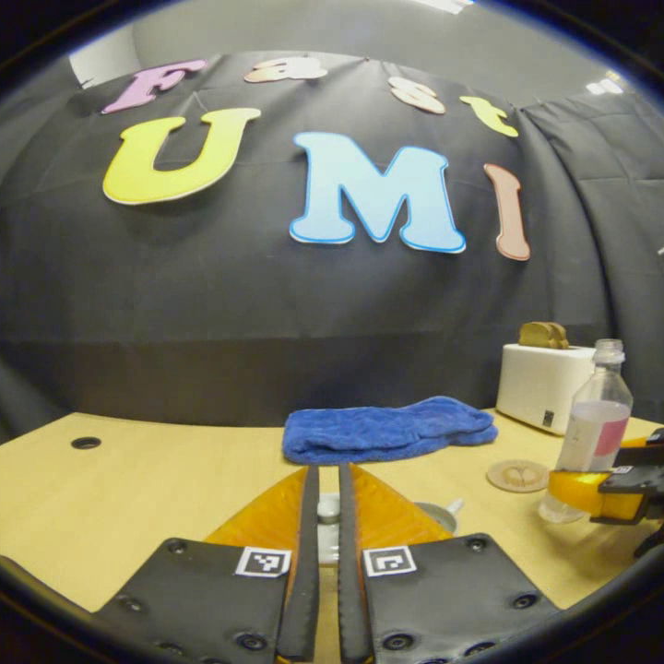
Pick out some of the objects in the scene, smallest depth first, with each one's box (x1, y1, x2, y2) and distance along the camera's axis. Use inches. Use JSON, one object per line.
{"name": "round wooden coaster", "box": [487, 459, 549, 492], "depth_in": 11.4}
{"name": "yellow letter U", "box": [103, 108, 261, 205], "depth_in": 16.9}
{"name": "blue towel", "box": [282, 397, 498, 465], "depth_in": 17.3}
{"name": "white toaster", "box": [496, 344, 595, 435], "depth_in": 17.4}
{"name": "blue letter M", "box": [290, 132, 466, 254], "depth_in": 21.1}

